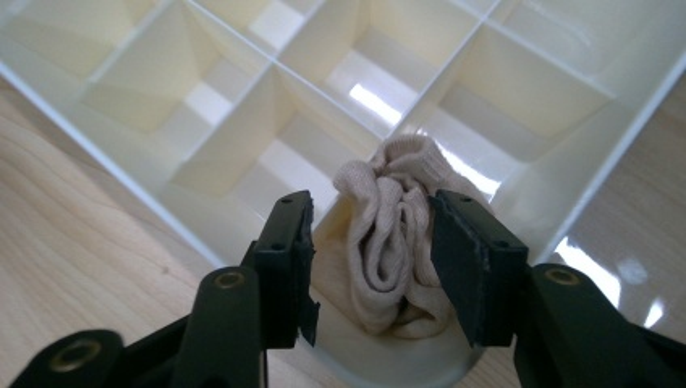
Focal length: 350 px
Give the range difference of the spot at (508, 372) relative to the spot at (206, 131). Roughly -1.4 inches
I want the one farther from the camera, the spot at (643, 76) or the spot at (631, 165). The spot at (631, 165)
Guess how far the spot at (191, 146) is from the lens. Roughly 7.5 inches
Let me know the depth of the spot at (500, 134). Roughly 6.9 inches
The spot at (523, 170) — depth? Roughly 6.7 inches
